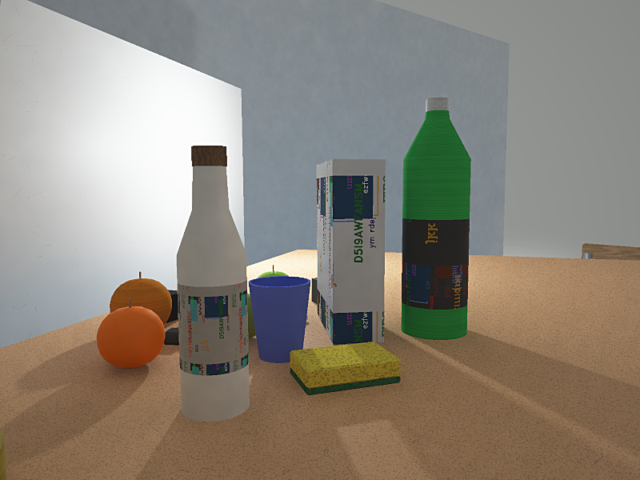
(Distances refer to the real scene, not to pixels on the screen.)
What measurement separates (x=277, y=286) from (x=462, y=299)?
24.1 centimetres

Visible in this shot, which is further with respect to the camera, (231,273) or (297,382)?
(297,382)

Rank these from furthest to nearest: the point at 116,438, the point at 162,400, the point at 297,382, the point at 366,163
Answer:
the point at 366,163 → the point at 297,382 → the point at 162,400 → the point at 116,438

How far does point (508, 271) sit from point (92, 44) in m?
1.034

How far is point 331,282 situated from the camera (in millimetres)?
640

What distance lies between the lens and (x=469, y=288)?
3.262 ft

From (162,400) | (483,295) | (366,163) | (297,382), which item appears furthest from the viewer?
(483,295)

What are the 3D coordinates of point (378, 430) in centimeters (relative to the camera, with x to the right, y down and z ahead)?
(4.7, 15.4, 41.0)

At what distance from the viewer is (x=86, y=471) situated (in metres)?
0.353

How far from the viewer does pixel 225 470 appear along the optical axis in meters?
0.354

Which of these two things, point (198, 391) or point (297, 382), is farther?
point (297, 382)

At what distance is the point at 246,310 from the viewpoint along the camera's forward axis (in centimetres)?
44.4

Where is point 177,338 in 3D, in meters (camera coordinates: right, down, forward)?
(-0.178, 0.123, 0.632)

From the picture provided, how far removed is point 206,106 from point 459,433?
4.176 ft

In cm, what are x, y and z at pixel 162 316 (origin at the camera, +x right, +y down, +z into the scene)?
(-21.0, 10.2, 67.9)

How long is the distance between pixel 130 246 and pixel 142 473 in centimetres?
88.4

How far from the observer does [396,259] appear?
4.613 ft

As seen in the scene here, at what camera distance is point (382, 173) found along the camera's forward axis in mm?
623

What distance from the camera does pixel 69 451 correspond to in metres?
0.380

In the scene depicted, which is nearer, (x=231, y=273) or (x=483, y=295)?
(x=231, y=273)

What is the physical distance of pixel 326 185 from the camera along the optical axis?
0.666 meters

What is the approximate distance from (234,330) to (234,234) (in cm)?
8.2

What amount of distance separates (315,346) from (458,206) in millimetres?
251
